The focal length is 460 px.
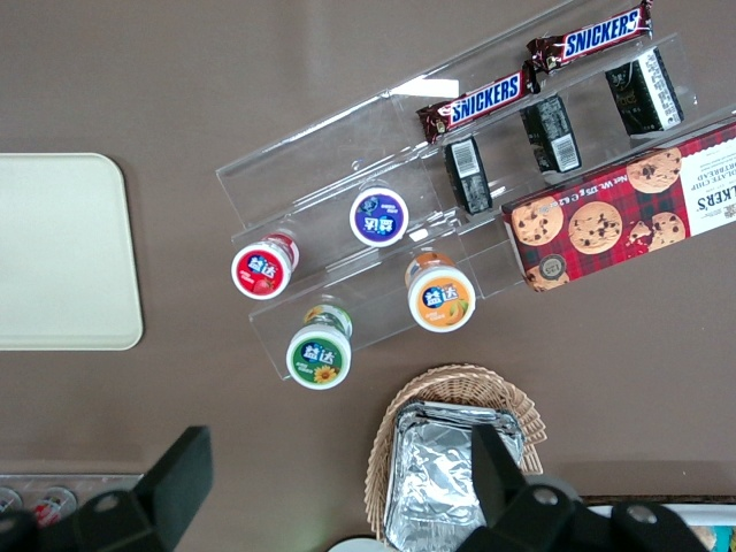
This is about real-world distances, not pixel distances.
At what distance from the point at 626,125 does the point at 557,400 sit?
364 mm

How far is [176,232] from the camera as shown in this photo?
0.59 metres

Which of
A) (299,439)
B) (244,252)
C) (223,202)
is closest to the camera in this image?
(244,252)

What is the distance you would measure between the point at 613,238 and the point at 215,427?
1.809 ft

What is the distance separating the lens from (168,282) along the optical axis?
0.60m

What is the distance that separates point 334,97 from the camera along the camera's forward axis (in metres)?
0.55

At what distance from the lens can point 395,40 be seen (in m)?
0.54

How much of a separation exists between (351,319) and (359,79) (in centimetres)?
28.5

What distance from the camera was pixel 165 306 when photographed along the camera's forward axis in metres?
0.60

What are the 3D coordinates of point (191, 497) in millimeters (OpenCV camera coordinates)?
(-51, 63, 128)

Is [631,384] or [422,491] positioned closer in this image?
[422,491]

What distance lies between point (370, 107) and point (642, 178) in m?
0.30

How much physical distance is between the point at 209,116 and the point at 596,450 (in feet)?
2.25

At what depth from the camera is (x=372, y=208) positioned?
1.311 ft

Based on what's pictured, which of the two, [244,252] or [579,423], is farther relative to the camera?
[579,423]

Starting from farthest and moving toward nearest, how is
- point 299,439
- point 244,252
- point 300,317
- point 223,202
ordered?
1. point 299,439
2. point 223,202
3. point 300,317
4. point 244,252

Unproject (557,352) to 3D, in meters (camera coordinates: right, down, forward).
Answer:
(0.246, 0.108, 0.617)

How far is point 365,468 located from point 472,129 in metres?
0.48

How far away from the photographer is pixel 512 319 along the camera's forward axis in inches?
23.89

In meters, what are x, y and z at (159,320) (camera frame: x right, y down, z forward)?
(-0.287, 0.063, 0.609)

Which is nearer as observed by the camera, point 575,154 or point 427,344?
point 575,154

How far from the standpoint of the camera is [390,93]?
1.784ft

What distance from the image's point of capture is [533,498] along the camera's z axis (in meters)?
0.10
